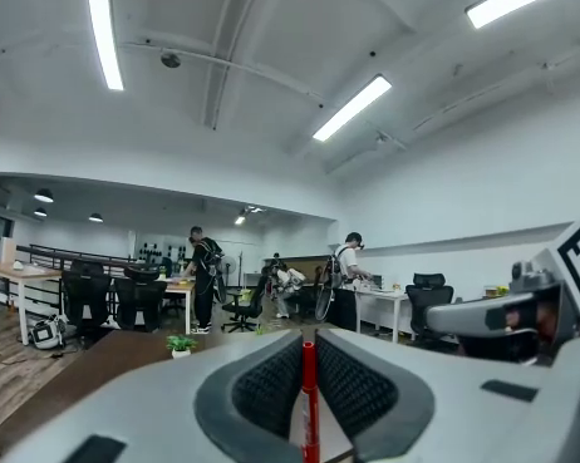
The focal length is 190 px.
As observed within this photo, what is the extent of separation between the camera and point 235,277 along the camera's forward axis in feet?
16.753

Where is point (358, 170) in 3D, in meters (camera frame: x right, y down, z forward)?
(1.404, -1.287, 3.654)

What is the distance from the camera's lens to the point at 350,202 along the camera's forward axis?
378.3cm

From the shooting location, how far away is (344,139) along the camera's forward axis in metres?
3.143

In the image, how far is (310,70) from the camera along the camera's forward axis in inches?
78.53

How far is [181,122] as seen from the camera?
2.856m

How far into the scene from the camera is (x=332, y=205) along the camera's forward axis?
395.1 centimetres

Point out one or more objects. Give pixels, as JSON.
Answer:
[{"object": "red pen", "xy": [306, 408]}]

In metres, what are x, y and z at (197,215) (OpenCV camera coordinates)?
(-2.576, -0.456, 5.034)

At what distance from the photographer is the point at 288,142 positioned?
3.536 metres

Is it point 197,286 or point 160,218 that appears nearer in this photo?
point 197,286

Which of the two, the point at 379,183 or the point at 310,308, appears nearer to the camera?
the point at 379,183

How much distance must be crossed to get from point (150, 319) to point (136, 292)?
1.171ft

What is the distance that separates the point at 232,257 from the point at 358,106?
4532 mm

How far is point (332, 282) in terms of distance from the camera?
236.8cm

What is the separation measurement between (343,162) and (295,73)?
195.0 cm

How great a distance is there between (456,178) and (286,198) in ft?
9.139

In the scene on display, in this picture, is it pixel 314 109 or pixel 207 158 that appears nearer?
pixel 314 109
